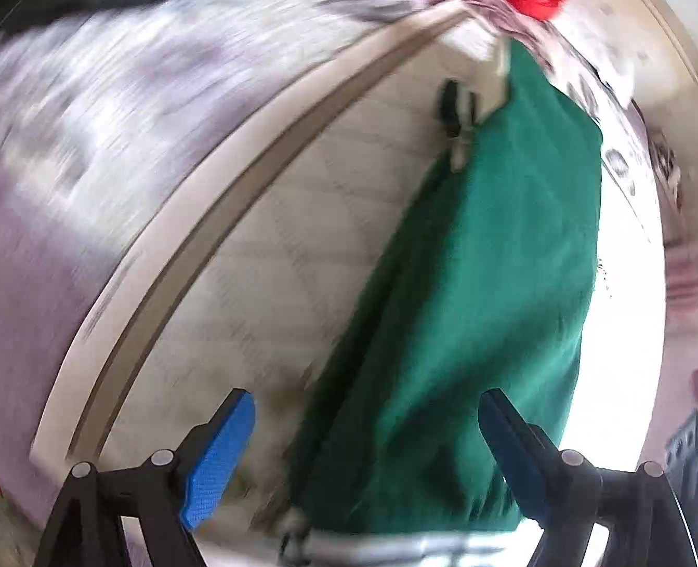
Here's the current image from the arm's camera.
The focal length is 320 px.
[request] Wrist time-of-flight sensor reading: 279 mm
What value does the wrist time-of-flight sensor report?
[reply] 279 mm
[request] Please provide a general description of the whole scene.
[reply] A robotic gripper is positioned above a piece of green fabric that rests on a pale, quilted-looking surface with a brown band along one side. A purplish and grey surface lies to the left, and a small part of a red object is visible at the top. The image is somewhat blurred.
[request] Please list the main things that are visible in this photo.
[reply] Green fabric, pale surface with brown band, black-and-blue gripper fingers, red object
[request] What's the range from the camera to point x=143, y=263?
[reply] The depth at point x=143, y=263 is 18.4 centimetres.
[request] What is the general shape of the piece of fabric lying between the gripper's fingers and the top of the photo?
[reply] Roughly a long rectangle
